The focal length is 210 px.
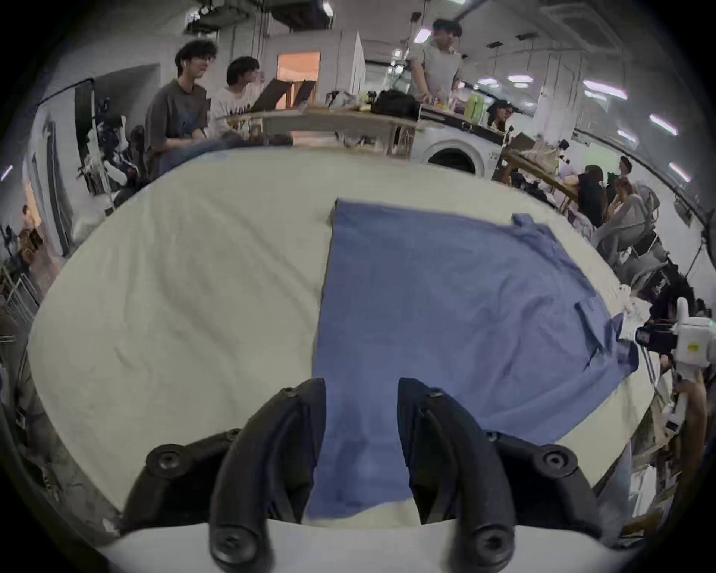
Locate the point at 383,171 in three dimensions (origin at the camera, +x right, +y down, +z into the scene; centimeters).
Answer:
(7.9, -35.7, 59.2)

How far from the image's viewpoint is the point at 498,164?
1.03 metres

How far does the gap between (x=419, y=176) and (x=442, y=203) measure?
22.0 cm

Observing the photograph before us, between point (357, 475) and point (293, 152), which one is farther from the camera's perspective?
point (293, 152)

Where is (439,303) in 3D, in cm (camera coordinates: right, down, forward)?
(9.7, 2.0, 24.2)

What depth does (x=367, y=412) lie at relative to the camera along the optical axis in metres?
0.15

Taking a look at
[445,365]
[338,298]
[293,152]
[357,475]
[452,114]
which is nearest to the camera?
[357,475]

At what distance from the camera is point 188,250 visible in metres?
0.25

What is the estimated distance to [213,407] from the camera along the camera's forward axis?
0.439 ft

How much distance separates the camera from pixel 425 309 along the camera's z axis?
23.3 cm

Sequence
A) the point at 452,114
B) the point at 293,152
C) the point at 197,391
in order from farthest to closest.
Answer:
the point at 452,114 → the point at 293,152 → the point at 197,391

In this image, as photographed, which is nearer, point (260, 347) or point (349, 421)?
point (349, 421)

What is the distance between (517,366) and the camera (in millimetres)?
191

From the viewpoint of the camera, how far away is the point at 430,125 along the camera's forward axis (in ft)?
3.02

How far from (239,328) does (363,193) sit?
1.232 ft

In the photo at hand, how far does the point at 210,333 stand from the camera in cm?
17.8

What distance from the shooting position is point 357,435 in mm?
140

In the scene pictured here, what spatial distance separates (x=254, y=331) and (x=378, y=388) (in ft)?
0.42

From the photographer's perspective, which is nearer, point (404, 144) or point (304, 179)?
point (304, 179)

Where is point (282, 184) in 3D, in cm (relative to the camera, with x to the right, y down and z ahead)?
(-17.5, -23.7, 43.3)

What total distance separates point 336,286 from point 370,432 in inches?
6.12

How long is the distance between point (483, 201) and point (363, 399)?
0.66m

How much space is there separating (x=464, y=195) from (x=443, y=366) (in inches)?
22.40
